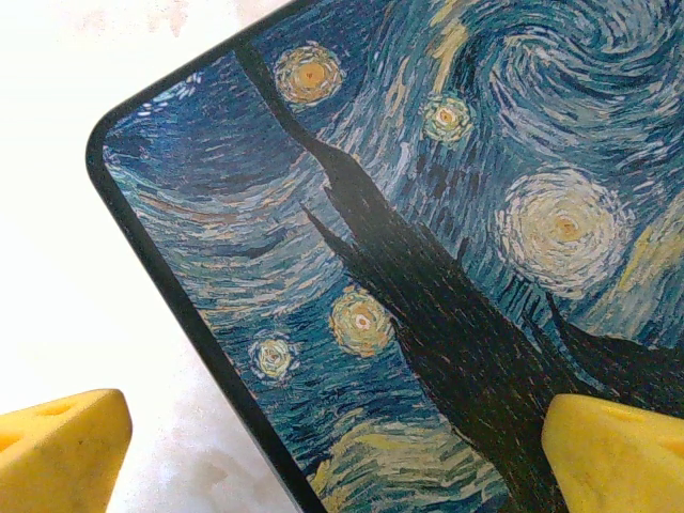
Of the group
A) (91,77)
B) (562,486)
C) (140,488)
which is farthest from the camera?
(91,77)

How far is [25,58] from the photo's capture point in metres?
0.20

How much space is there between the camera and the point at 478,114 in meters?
0.10

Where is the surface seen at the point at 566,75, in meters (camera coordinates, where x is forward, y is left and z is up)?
(0.106, -0.059, 0.047)

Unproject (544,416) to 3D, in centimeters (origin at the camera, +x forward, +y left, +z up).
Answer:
(9.3, -4.7, -3.5)

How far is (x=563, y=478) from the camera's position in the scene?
8.9 cm

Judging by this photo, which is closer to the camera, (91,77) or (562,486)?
(562,486)

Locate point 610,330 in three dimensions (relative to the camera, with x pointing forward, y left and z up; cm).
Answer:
(9.6, -6.4, -1.6)

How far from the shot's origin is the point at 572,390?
94mm

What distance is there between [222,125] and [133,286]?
0.354 ft

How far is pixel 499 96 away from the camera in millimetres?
105

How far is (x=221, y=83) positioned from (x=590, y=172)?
0.09m

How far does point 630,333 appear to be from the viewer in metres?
0.10

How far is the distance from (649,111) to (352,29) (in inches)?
3.06

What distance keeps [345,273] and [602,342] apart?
61 mm

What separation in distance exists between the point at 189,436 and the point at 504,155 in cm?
15.7

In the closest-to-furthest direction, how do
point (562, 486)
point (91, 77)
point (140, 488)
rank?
point (562, 486) → point (140, 488) → point (91, 77)

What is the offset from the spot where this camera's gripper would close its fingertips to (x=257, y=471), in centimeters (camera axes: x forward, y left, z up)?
(7.6, 3.3, -5.2)

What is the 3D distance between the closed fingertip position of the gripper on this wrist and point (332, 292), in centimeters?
2.7

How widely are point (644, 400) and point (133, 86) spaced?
0.743ft

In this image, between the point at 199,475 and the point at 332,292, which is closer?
the point at 332,292

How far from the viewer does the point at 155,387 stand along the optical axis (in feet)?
0.57

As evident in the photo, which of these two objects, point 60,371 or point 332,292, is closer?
point 332,292

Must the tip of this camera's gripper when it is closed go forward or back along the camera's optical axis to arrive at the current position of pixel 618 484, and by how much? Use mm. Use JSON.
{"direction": "back", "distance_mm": 21}

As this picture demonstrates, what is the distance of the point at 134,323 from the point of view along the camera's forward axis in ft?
0.59

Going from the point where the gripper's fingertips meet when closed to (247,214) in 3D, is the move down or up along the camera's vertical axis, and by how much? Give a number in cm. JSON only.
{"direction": "up", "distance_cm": 4.5}

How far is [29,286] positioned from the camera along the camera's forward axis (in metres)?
0.18
